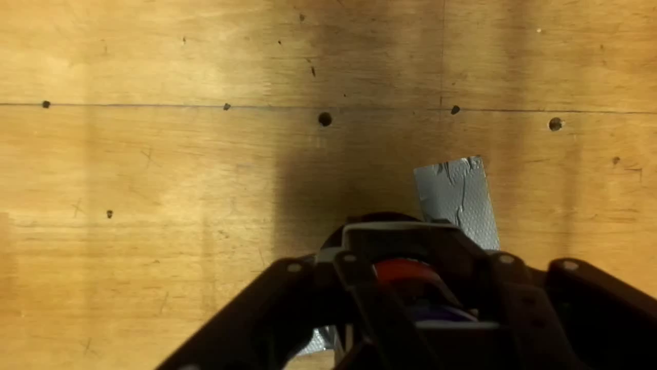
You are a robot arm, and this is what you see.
Tell me the distance between the camera and the spot at pixel (36, 126). Answer in cm. Just the number.

26.8

Checking: how far is the spot at pixel (21, 81) from my camera right now? Answer in cm. Just the number.

26.6

what is distance of the spot at pixel (527, 221) to the camera
Answer in cm. Just the number.

26.7

The spot at pixel (94, 321): less than 10 cm from camera? (yes/no)

No

